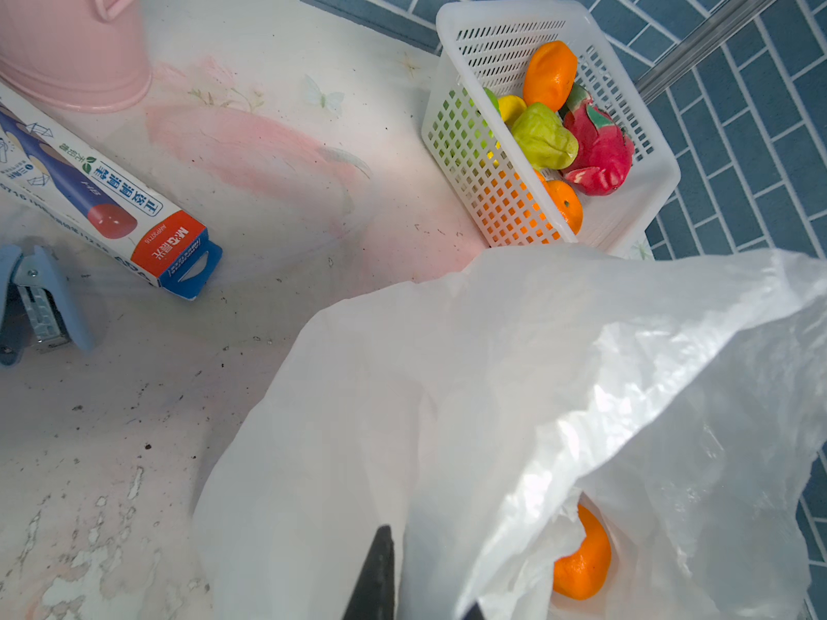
How deep is the blue stapler at <17, 305> relative to the fingertips, in the gripper's pointing direction? A rough figure will do. Reply in plain English. Answer: 12 cm from the fingertips.
Straight-line distance, gripper fingertips to the orange at <582, 564>? A rough figure will do. Reply in plain English. Answer: 25 cm away.
How far must the jaws travel forward to reach the level of the pencil box at <64, 176>? A rough figure will do. Reply in plain English. Answer: Approx. 17 cm.
What's the image-vertical offset of the pencil box at <64, 176> from the gripper's line in the wrist camera? A rough figure will do. Reply in plain English. Answer: Approximately 7 cm up.
